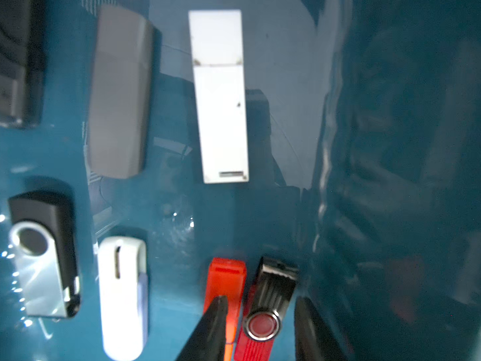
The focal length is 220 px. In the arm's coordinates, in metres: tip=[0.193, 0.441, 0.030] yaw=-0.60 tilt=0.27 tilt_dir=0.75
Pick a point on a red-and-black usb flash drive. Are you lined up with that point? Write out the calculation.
Red-and-black usb flash drive: pixel (258, 332)
Spot straight below the gripper: (263, 312)
Error right in the image ~ -0.002 m
Error up in the image ~ -0.008 m
Image right, in the arm's axes = (cos(yaw), sin(yaw)) = (cos(-0.60), sin(-0.60)) = (0.825, -0.565)
Image up, in the arm's axes = (-sin(yaw), cos(yaw)) = (0.565, 0.825)
Move = error right * image right + error up * image up = -0.002 * (0.825, -0.565) + (-0.008) * (0.565, 0.825) = (-0.006, -0.005) m
Target = tip + move = (0.193, 0.441) + (-0.006, -0.005) = (0.187, 0.436) m
Distance to move = sqrt((-0.006)**2 + (-0.005)**2) = 0.008 m
Lined up (within 0.02 m)? 0.008 < 0.02, so yes
